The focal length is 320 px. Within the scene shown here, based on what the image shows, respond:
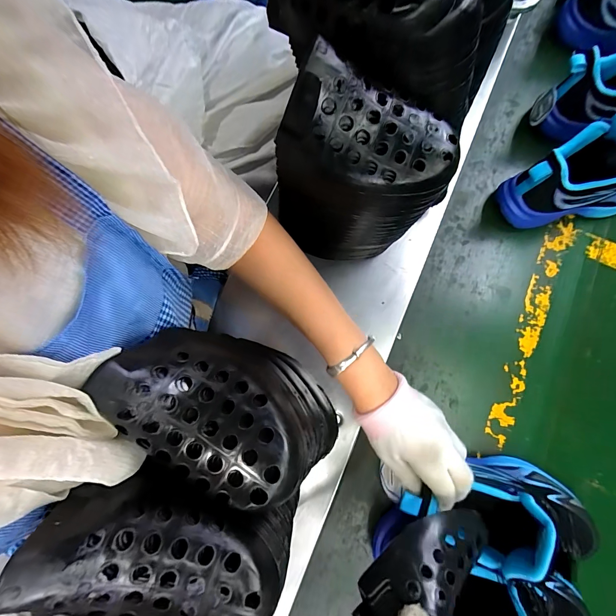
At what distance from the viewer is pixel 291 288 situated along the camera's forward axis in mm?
303

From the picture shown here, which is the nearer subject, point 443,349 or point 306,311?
point 306,311

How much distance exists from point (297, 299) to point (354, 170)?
4.86 inches

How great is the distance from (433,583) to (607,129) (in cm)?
51.3

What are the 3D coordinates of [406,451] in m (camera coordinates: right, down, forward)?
(0.089, 0.127, 0.287)

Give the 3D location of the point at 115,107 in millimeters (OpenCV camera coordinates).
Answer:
(-99, -104, 171)

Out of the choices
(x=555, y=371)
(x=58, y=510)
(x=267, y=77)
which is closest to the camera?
(x=58, y=510)

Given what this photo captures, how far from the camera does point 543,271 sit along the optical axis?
44.7 cm

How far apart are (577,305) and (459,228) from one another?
0.634 ft

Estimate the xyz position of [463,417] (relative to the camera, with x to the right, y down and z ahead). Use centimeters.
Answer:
(20.7, 14.4, 42.1)

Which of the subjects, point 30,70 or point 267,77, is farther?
point 267,77

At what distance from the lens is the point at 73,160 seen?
162 mm

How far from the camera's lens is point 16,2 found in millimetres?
131

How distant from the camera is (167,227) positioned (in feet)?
0.737

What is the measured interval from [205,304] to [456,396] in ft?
1.145

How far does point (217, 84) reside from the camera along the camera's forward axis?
0.552 meters

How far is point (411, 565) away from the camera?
245 millimetres

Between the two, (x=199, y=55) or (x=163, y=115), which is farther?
(x=199, y=55)

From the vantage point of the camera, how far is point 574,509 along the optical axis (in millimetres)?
355

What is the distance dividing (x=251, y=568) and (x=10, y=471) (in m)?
0.138

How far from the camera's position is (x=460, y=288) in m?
0.448

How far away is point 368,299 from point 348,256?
0.212 feet

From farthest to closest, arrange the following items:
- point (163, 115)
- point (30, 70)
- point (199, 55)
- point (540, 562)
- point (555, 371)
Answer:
point (199, 55), point (555, 371), point (540, 562), point (163, 115), point (30, 70)
